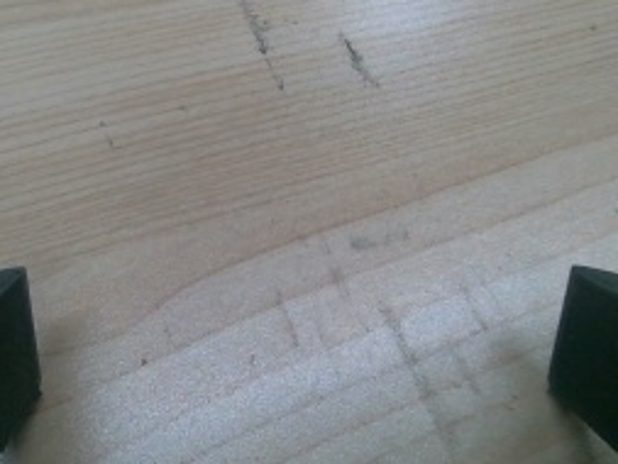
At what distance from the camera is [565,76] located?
140 mm

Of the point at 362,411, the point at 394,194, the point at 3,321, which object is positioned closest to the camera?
the point at 3,321

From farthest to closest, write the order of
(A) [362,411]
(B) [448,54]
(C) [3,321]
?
(B) [448,54], (A) [362,411], (C) [3,321]

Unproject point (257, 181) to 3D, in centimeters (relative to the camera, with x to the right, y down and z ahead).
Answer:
(-1.2, -1.1, 11.6)

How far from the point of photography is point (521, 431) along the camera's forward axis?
9.7 centimetres

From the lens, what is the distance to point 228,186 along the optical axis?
115 mm

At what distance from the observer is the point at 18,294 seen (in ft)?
0.24

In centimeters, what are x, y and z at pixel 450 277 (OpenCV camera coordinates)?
(2.8, 0.9, 11.0)

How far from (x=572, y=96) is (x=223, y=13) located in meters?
0.09

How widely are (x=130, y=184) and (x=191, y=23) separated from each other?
5.1 cm

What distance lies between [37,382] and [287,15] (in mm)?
108

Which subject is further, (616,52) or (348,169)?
(616,52)

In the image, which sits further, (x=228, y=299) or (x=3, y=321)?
(x=228, y=299)

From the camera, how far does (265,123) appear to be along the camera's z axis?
0.407 ft

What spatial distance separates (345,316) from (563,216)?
53mm

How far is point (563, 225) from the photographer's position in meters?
0.12

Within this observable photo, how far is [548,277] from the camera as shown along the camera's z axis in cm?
11.3

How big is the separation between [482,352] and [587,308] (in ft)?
0.08

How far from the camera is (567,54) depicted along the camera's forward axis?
144mm

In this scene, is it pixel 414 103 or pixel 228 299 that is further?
pixel 414 103

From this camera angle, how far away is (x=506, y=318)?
10.7cm

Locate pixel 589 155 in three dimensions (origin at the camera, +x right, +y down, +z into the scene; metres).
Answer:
(0.062, -0.017, 0.129)

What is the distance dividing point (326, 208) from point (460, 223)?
28 mm
